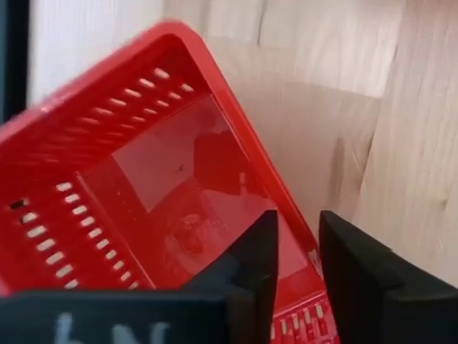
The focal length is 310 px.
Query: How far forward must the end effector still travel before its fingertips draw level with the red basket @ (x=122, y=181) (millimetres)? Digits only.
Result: 57
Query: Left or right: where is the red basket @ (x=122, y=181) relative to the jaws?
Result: left
